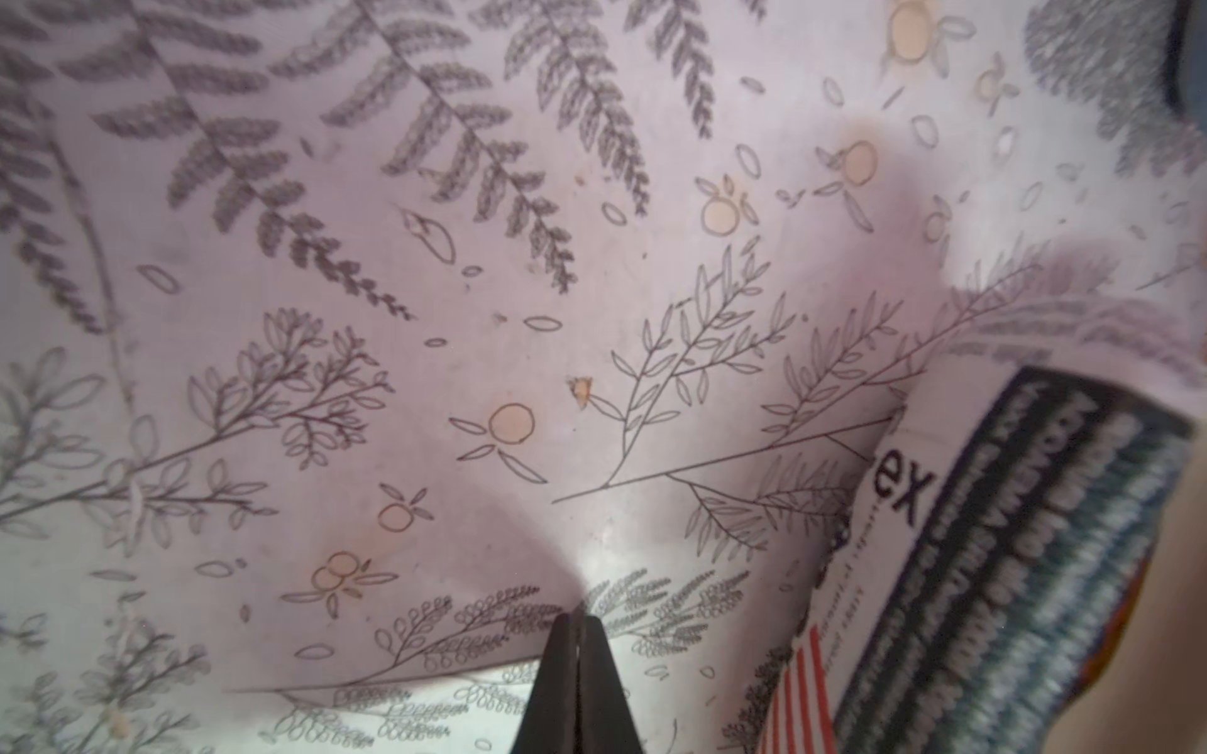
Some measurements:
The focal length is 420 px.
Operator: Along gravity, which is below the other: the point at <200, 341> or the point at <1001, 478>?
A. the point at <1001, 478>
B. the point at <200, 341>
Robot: B.
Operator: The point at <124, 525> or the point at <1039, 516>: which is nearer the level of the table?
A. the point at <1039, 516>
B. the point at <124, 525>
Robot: B.
